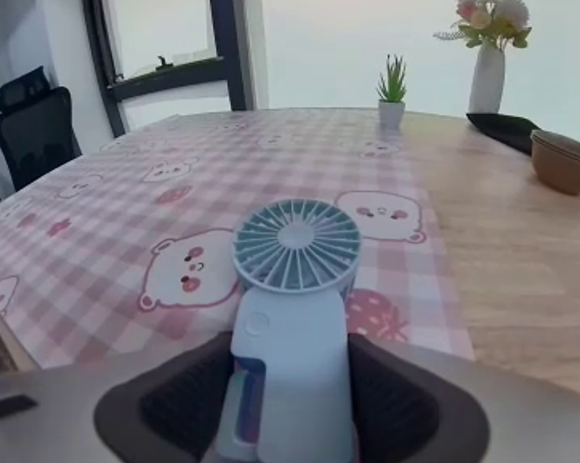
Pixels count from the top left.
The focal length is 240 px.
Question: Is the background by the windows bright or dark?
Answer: Bright, almost washed out.

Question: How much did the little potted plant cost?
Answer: The photo can't show its price.

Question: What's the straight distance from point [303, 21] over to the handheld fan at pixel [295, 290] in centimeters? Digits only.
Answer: 111.7

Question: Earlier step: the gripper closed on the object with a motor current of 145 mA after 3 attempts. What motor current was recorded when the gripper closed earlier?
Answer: The recorded motor current was 145 mA.

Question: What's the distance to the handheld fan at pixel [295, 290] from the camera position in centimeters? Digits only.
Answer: 10.2

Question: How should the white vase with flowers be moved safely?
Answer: Keep it upright and grip it gently.

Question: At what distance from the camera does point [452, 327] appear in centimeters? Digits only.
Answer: 11.6

